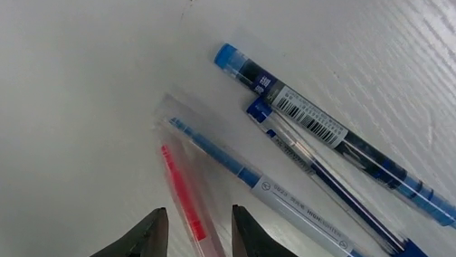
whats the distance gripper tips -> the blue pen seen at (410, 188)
8.3 centimeters.

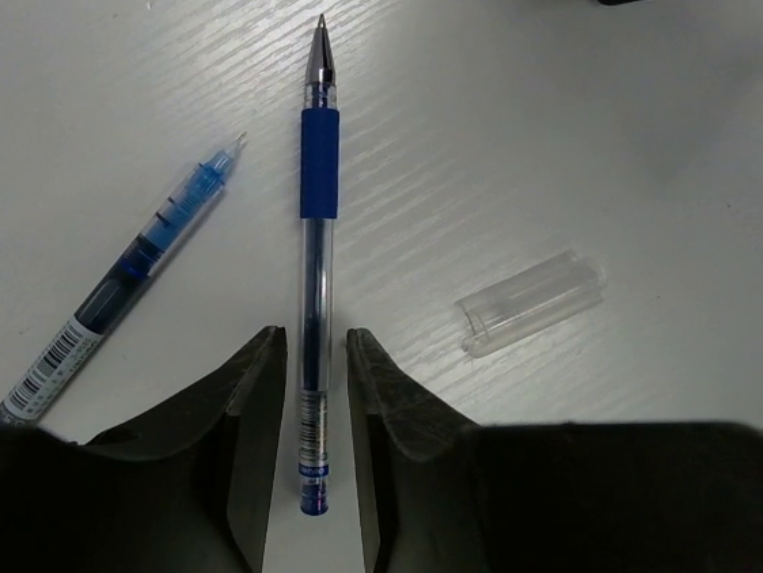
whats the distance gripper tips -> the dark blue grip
5.8 centimeters.

